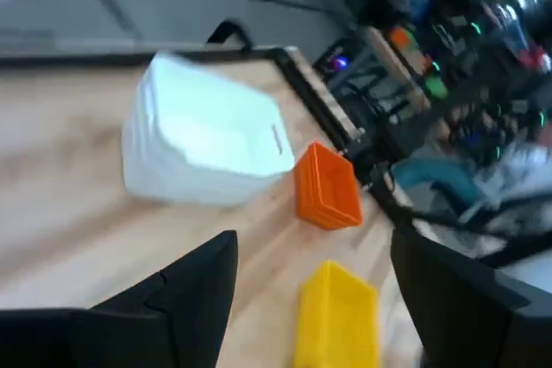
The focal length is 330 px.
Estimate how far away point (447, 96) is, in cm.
73.9
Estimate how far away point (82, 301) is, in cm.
33.1
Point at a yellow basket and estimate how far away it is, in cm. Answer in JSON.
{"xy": [336, 331], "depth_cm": 52.7}
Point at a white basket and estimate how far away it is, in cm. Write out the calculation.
Position in the image: (207, 152)
Opposite edges: (130, 117), (284, 172)
Size in the image = sqrt((284 - 130)^2 + (172 - 117)^2) = 164 px
Real size ≈ 20.7 cm
Distance = focal length * real size / size in the image = 330 * 20.7 / 164 = 41.7 cm
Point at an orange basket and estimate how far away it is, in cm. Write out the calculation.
Position in the image: (336, 187)
Opposite edges: (322, 145), (331, 229)
Size in the image = sqrt((331 - 322)^2 + (229 - 145)^2) = 84 px
Real size ≈ 16.5 cm
Distance = focal length * real size / size in the image = 330 * 16.5 / 84 = 64.8 cm
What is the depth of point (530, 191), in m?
2.980
